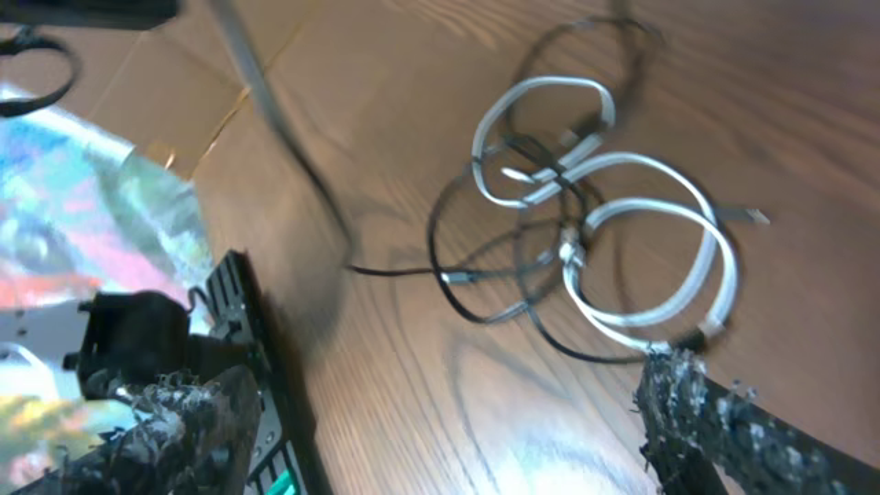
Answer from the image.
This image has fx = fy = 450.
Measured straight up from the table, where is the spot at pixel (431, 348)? 0 mm.
